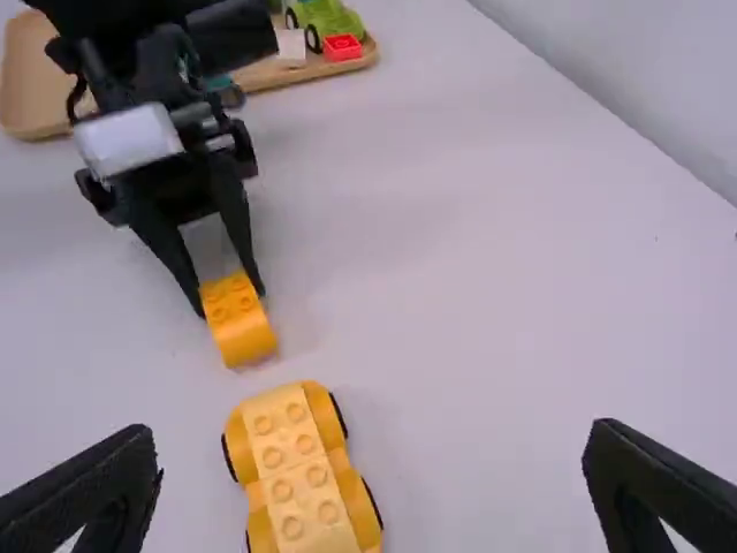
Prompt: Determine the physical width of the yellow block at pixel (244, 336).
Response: 1.2 in

